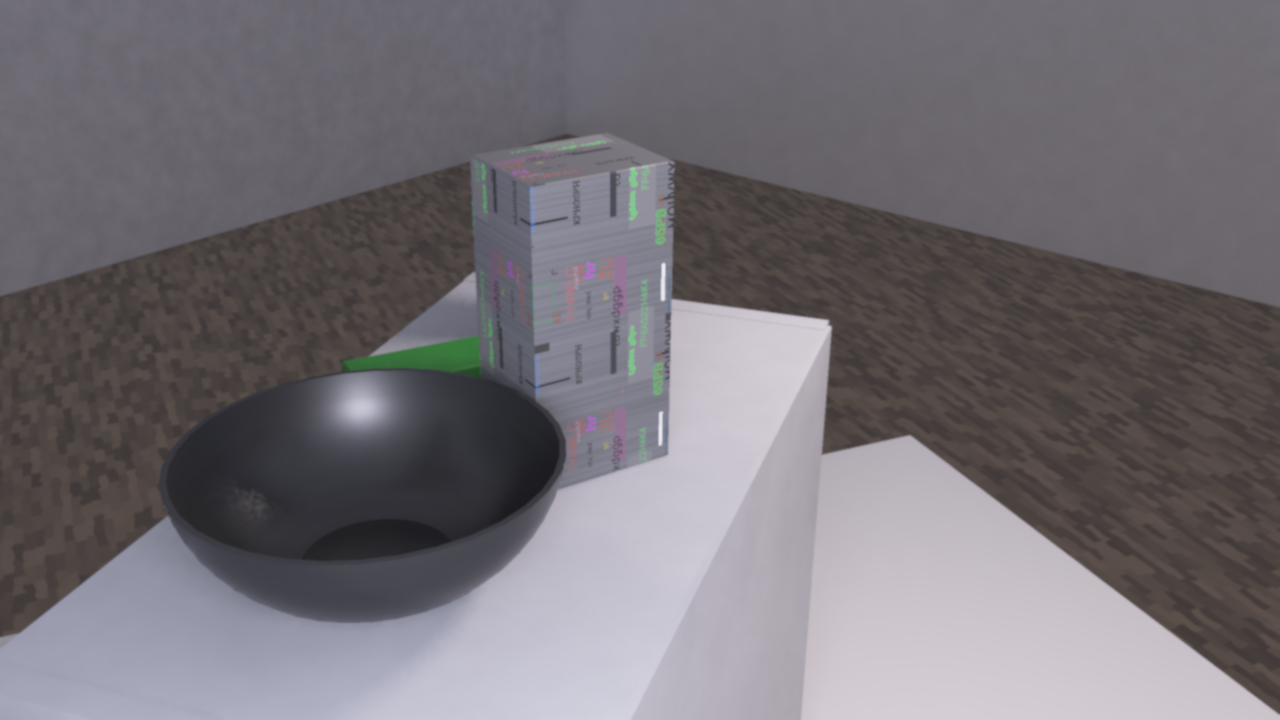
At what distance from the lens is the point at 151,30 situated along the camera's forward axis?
387.8cm

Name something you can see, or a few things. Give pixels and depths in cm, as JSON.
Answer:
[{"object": "box", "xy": [579, 291], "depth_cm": 63.0}]

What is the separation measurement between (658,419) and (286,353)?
2.881m

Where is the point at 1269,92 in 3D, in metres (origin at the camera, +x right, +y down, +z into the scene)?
(1.745, -0.742, 3.596)

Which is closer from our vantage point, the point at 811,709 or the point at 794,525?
the point at 794,525

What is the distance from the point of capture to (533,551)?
24.30 inches

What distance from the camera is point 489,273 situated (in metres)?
0.651

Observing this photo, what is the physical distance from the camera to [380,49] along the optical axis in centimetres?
455.0

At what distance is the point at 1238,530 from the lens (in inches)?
105.09

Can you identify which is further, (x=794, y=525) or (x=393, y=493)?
(x=794, y=525)

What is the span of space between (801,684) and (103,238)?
11.495 feet

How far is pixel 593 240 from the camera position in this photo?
24.55 inches

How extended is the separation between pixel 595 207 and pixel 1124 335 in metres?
3.246

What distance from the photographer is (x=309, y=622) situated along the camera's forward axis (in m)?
0.565

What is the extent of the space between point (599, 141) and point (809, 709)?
0.685 meters

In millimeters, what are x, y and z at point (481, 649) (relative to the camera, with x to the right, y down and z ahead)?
(-67, 123, 549)

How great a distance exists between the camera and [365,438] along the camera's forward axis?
0.656m

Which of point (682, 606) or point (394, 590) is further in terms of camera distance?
point (682, 606)
